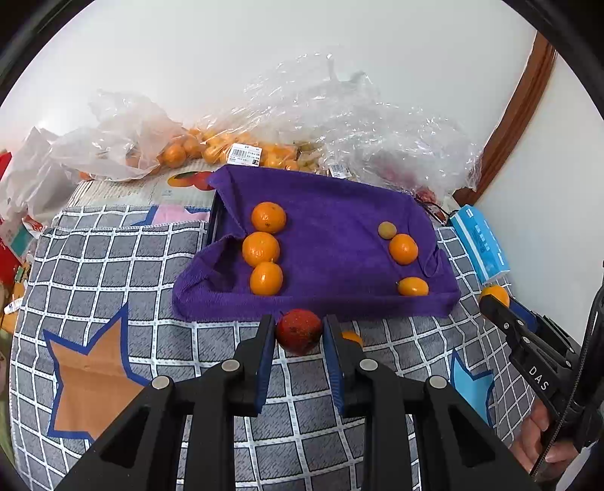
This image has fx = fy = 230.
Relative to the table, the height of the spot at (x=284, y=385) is 0.0 cm.
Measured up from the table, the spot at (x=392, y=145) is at 10.9 cm.
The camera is 21.5 cm above the table.
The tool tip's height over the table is 9.3 cm.
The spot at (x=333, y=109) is 11.9 cm above the table.
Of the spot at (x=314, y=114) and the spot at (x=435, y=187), the spot at (x=435, y=187) is lower.
